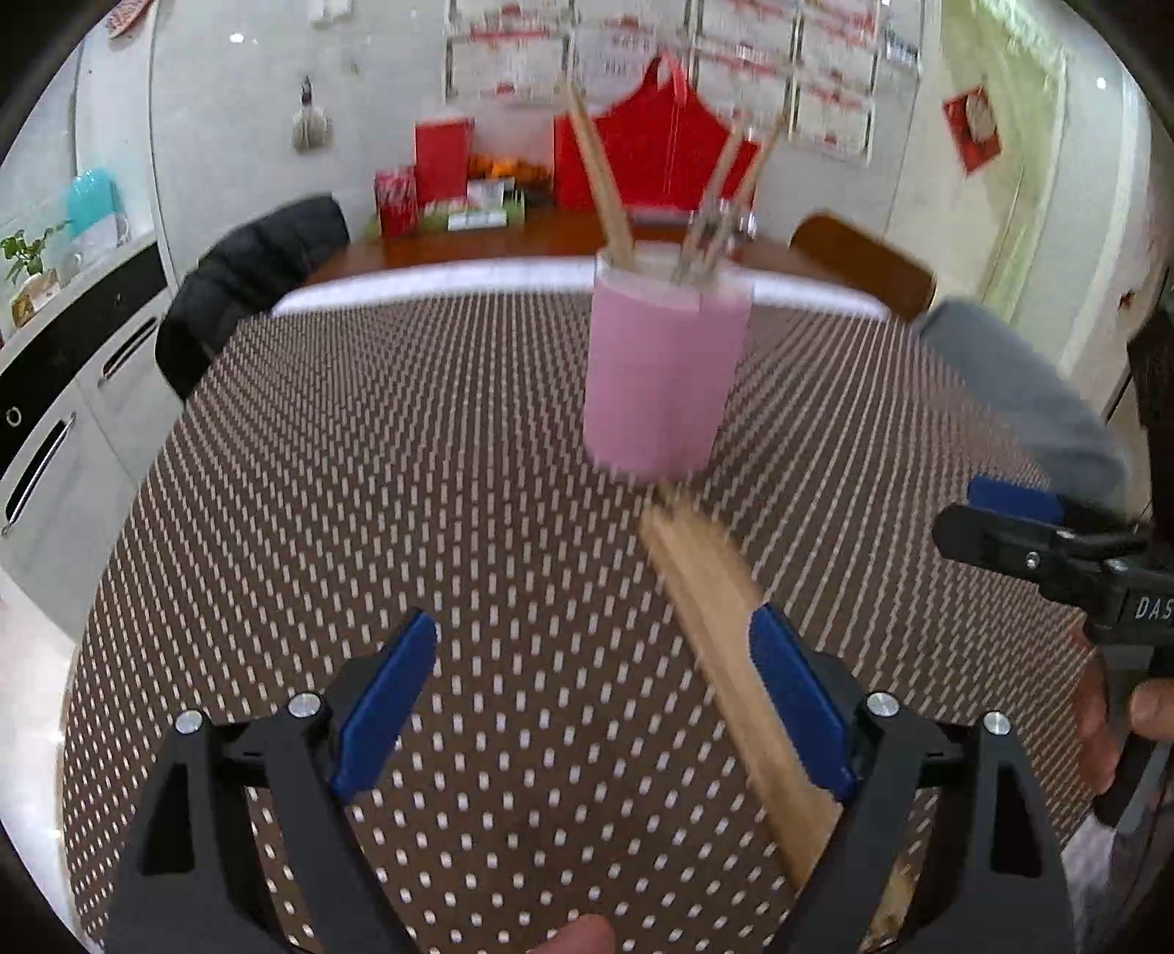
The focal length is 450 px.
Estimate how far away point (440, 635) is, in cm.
18.2
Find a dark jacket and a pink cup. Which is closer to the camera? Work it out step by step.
Dark jacket: pixel (271, 256), depth ≈ 48.9 cm
Pink cup: pixel (666, 346), depth ≈ 19.5 cm
Compare the depths: 19.5 < 48.9
Closer to the camera: pink cup
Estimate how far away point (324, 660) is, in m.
0.16
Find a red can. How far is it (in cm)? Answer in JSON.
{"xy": [397, 203], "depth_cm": 57.3}
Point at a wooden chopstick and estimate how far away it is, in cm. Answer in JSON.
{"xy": [605, 194], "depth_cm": 20.5}
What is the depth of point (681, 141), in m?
0.66
